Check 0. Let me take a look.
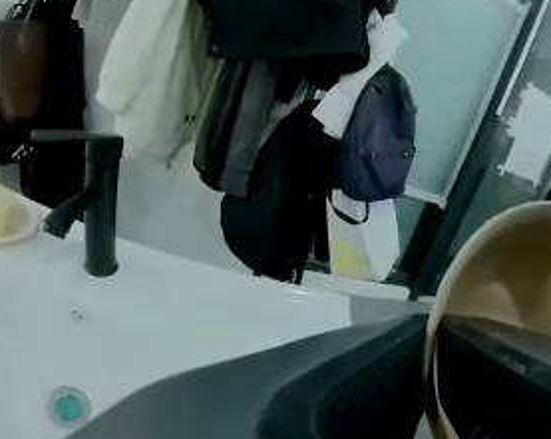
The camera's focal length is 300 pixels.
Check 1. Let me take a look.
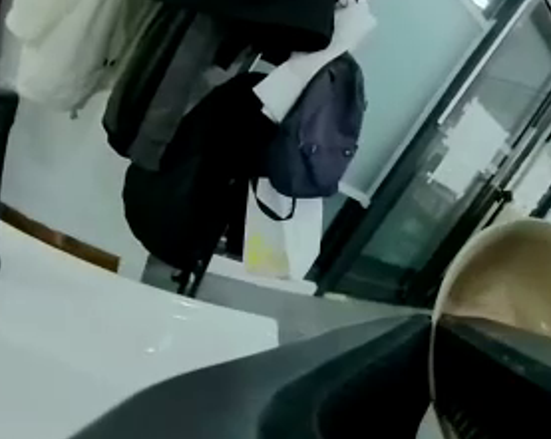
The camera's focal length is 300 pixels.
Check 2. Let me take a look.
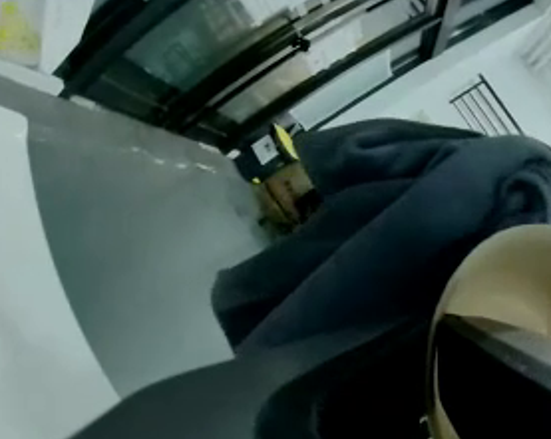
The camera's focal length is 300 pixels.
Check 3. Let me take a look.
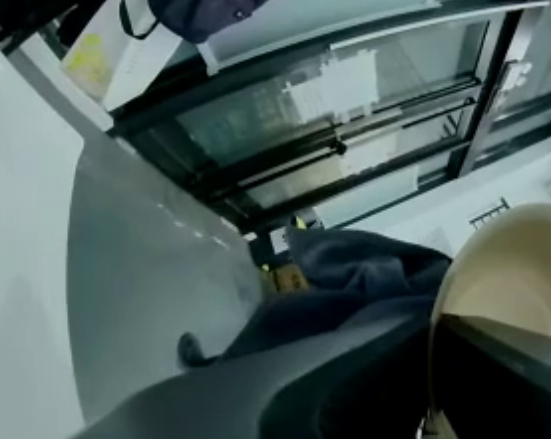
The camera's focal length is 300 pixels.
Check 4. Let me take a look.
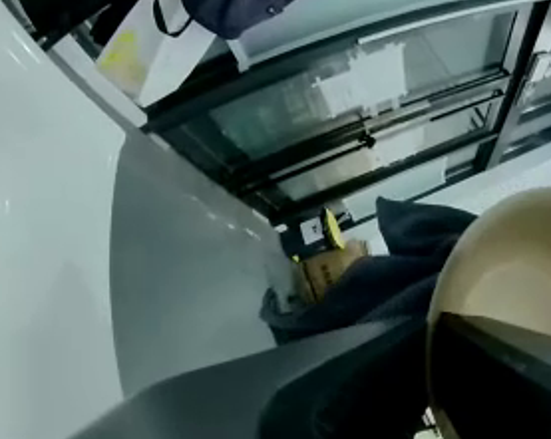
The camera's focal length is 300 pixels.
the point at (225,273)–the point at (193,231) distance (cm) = 34.0
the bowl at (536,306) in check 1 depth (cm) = 10.5
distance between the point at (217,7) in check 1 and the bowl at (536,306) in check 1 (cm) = 59.5
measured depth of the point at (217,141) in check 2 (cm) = 276.6
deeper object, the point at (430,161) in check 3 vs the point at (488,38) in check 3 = point at (430,161) in check 3
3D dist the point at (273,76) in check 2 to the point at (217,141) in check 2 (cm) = 80.1
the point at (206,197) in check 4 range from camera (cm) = 217.4
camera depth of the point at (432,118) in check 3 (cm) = 209.0
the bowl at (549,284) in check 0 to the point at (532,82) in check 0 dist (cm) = 174.8
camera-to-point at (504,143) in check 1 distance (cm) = 150.2
